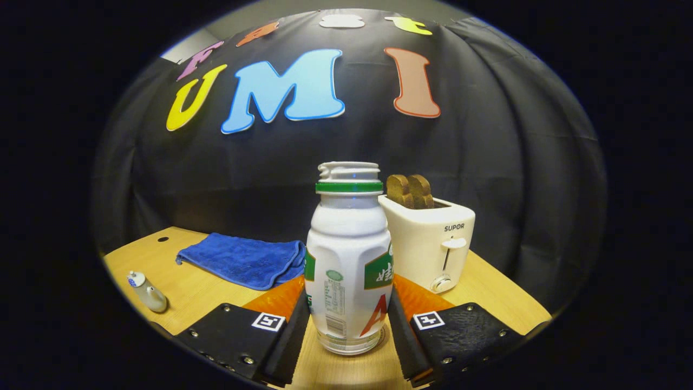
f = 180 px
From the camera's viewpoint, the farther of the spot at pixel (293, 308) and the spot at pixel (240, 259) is the spot at pixel (240, 259).
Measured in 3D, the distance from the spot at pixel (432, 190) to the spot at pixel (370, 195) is 41 centimeters.
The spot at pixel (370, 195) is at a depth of 9 centimeters.
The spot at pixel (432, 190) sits 43 centimeters from the camera.
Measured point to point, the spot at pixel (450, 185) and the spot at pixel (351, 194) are 45 centimeters apart.
